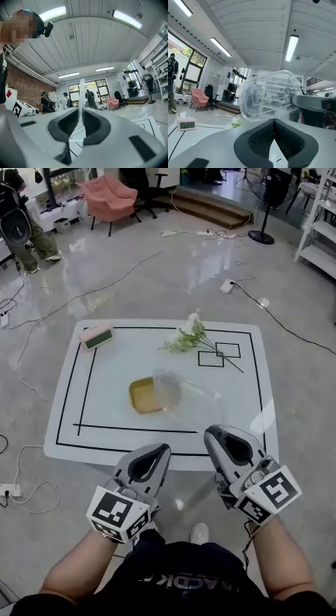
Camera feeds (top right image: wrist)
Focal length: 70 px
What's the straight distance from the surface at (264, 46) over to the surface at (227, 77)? 365 cm
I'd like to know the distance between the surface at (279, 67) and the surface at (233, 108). 323 cm
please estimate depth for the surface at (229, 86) 536 cm
